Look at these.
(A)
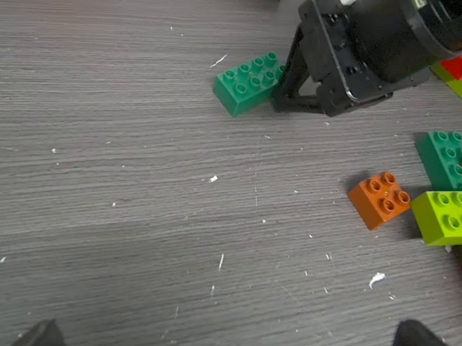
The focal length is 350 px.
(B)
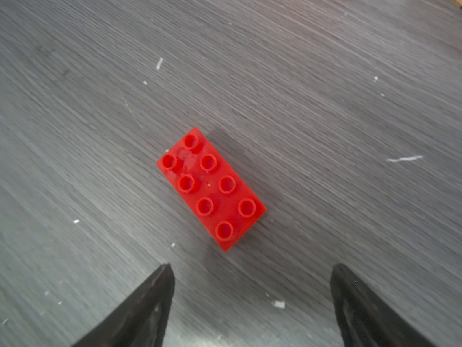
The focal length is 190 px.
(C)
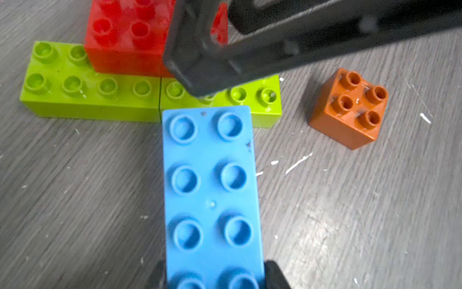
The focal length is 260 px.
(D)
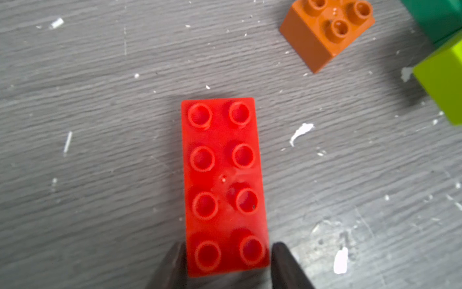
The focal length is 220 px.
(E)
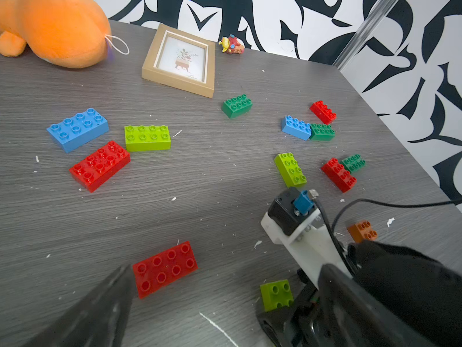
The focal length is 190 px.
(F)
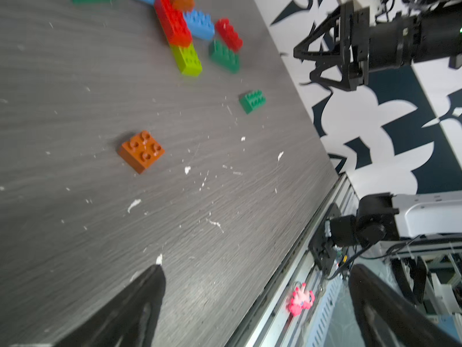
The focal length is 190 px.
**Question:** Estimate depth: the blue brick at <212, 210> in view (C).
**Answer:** Somewhere near 8.6cm.

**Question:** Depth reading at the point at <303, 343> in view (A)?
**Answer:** It's 22.1cm away.

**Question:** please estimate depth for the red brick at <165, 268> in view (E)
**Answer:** It's about 21.1cm away.

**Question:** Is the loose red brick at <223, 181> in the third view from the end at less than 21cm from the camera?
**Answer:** yes

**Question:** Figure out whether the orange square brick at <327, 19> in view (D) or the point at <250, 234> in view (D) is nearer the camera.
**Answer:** The point at <250, 234> in view (D), it seems.

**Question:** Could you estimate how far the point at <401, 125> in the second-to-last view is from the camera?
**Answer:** 67.3cm, roughly.

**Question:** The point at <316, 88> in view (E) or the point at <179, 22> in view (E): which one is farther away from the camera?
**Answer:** The point at <316, 88> in view (E).

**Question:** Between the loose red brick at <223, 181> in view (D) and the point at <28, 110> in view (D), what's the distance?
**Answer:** Estimated: 9.3cm.

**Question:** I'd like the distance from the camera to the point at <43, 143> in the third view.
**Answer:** About 12.3cm from the camera.

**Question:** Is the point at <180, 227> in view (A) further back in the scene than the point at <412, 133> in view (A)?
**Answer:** no

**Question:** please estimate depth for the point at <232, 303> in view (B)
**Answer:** About 11.3cm.

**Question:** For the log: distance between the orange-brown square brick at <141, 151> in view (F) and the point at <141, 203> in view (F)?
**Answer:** About 5.2cm, straight-line.

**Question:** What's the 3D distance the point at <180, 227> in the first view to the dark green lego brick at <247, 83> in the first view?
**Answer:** They're about 12.7cm apart.

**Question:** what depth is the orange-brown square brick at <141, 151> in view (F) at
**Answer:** About 21.8cm.

